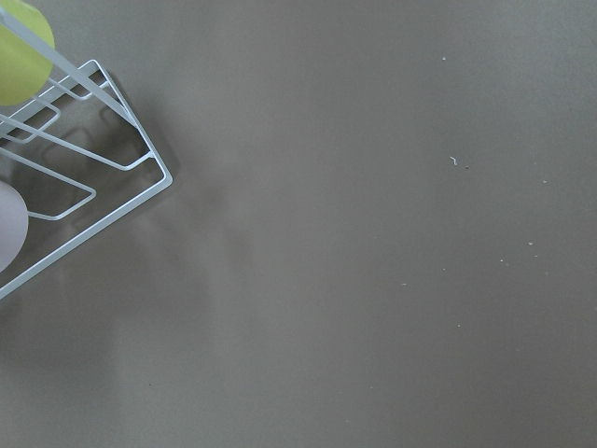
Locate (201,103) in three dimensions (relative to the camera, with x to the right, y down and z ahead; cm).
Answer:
(-8.4, -10.6, 37.4)

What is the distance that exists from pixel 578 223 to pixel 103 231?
378mm

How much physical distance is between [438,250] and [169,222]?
0.22m

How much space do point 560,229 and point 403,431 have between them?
192mm

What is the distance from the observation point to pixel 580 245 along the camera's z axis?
0.32 metres

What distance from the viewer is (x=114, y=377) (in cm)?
34.6

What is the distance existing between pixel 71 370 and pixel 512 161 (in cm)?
38.9

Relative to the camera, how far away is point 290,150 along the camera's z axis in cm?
35.9

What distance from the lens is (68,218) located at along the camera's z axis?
1.208ft

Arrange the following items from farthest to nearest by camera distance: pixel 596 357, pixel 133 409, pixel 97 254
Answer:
pixel 97 254
pixel 133 409
pixel 596 357

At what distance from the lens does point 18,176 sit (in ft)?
1.24

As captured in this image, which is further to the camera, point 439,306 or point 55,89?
point 55,89

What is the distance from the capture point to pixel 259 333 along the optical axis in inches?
13.36

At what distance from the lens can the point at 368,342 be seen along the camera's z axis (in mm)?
330

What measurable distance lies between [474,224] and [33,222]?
14.34 inches

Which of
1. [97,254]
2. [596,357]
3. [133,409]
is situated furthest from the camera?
[97,254]

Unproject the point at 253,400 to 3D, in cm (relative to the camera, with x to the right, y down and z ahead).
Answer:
(-3.5, 13.3, 33.2)

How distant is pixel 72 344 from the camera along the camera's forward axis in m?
0.35

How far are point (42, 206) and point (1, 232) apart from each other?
0.11 m

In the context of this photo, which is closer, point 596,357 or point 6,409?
point 596,357

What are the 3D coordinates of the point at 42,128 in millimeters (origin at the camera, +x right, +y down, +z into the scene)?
(-222, -85, 375)

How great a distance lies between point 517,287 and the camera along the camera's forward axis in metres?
0.33

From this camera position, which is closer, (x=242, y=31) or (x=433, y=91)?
(x=433, y=91)
